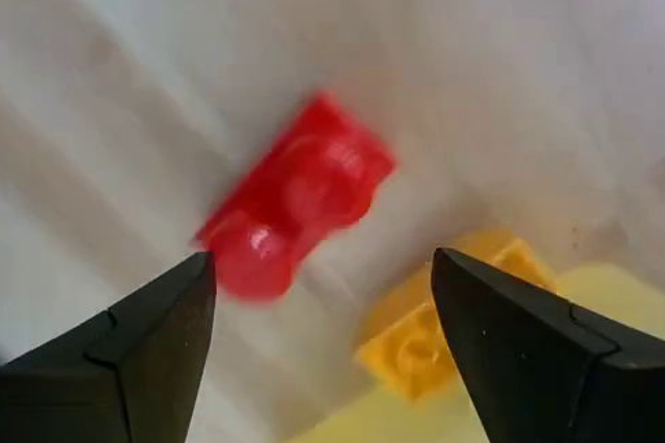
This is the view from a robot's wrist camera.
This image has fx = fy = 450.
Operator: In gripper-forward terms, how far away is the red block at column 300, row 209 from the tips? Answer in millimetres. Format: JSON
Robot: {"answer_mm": 26}
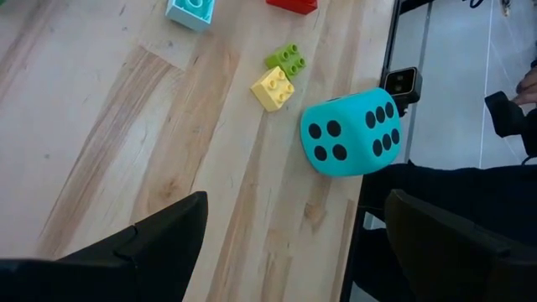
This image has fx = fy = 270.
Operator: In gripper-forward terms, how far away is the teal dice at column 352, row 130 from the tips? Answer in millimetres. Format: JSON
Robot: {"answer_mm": 152}
